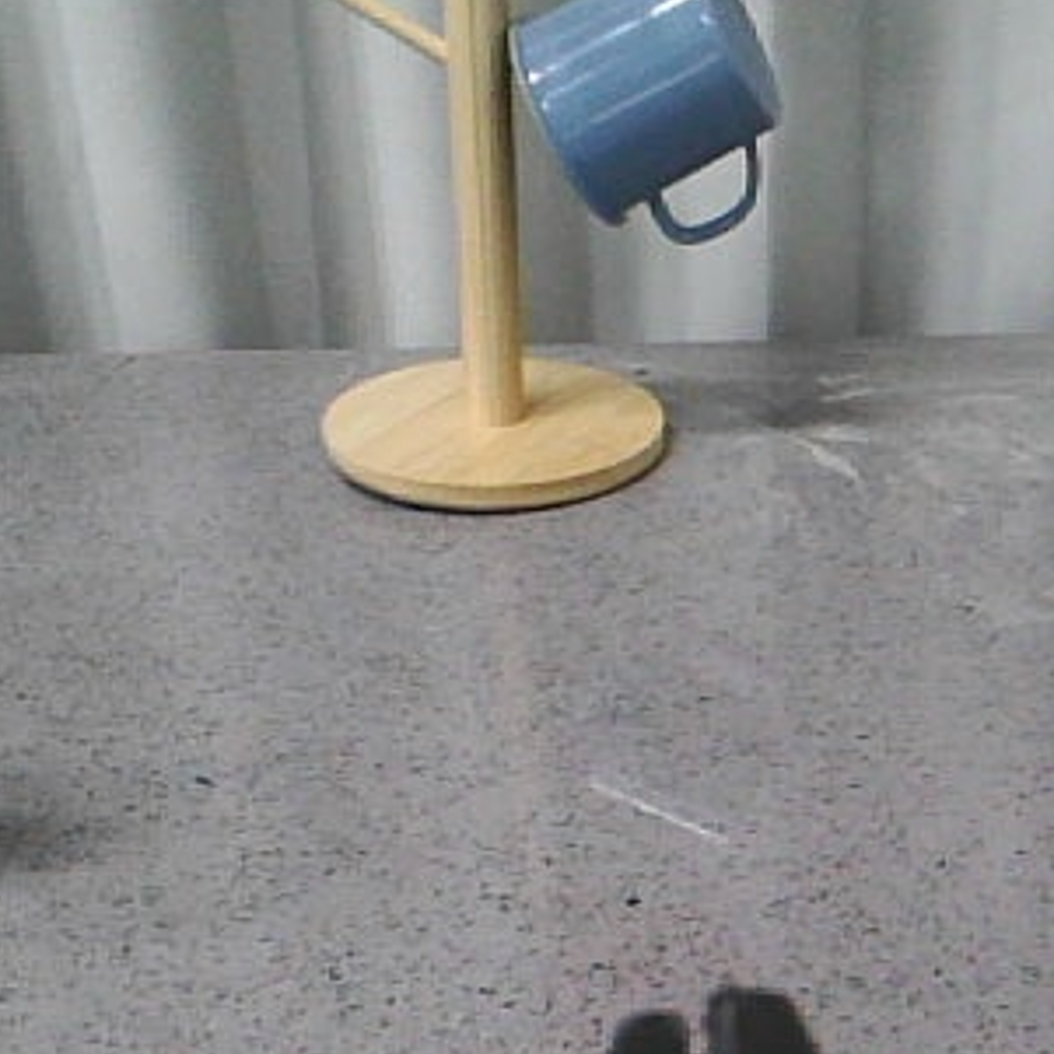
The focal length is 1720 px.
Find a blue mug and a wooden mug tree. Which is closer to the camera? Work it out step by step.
Blue mug: at (642, 75), depth: about 53.9 cm
Wooden mug tree: at (484, 428), depth: about 63.0 cm
Depths: 53.9 < 63.0
Closer to the camera: blue mug
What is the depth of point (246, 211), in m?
0.75
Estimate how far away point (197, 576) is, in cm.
55.3
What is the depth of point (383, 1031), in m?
0.36
